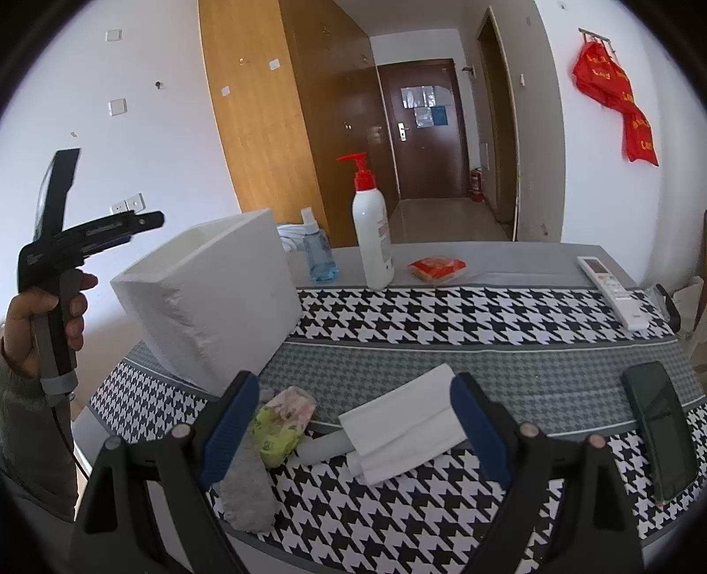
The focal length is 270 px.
Q: The point at 298,194 is how far from the camera? Roughly is fine.
A: Depth: 1.4 meters.
Q: How far is the point at 521,230 beyond the point at 571,278 as seen from the camera? Roughly is fine.
A: 1.4 meters farther.
Q: Distance of the point at 480,94 from the lens? Roughly is fine.
A: The depth is 2.1 meters.
Q: Guess how far the point at 542,218 is from the lens. Roughly is fine.
A: Looks like 1.2 meters.
Q: How far are the point at 571,278 and the point at 542,218 from each other? Roughly is fine.
A: Estimated: 1.3 meters.
Q: Is the camera more than 5 meters away from the point at 367,150? Write 1 for yes and 0 for no.
A: 0
